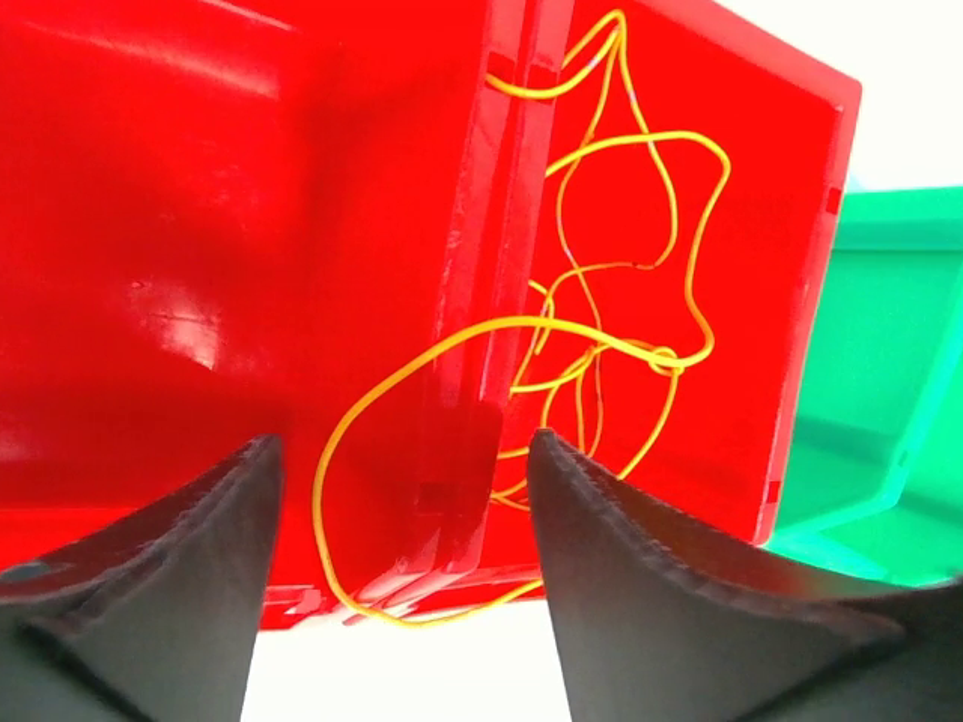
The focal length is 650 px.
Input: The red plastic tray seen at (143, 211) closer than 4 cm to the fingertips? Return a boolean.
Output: false
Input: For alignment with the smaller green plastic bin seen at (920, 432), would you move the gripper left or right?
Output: right
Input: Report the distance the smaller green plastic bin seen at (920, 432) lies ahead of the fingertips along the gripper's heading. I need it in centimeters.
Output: around 4.6 cm
